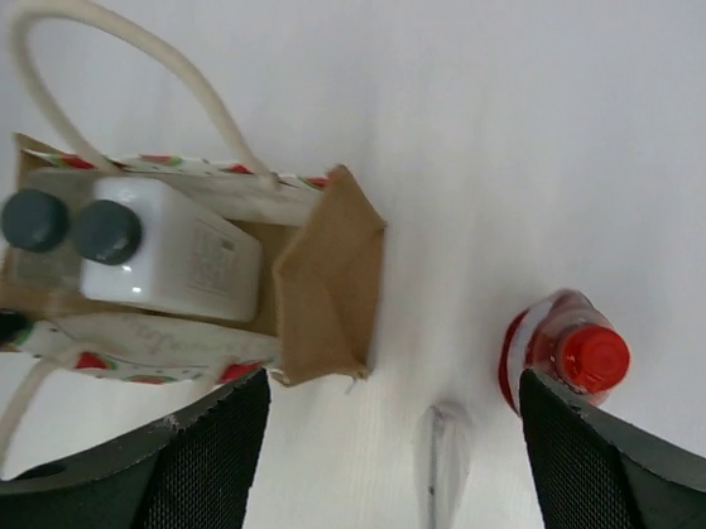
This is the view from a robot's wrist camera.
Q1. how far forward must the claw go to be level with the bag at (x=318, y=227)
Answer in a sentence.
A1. The forward distance from the fingertips along the tool axis to the bag at (x=318, y=227) is 145 millimetres.

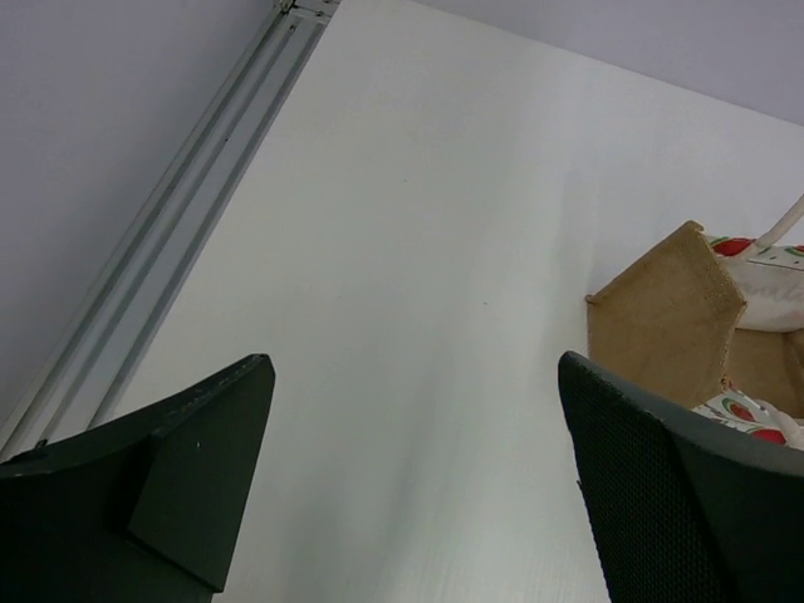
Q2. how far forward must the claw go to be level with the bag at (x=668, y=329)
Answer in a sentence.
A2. The forward distance from the fingertips along the tool axis to the bag at (x=668, y=329) is 144 millimetres.

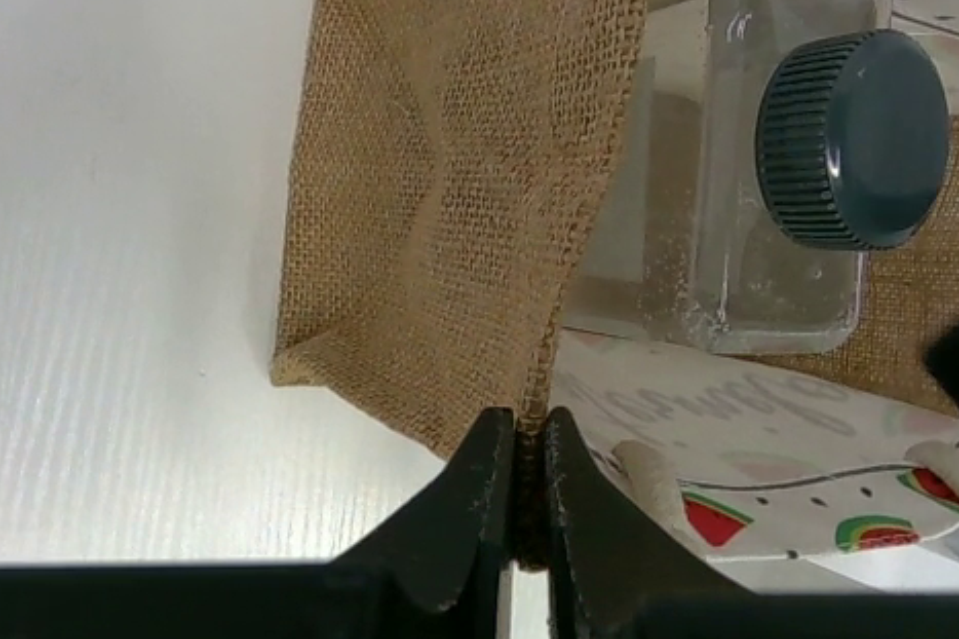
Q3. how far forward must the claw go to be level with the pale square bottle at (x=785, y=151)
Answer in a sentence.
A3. The forward distance from the fingertips along the tool axis to the pale square bottle at (x=785, y=151) is 25 millimetres.

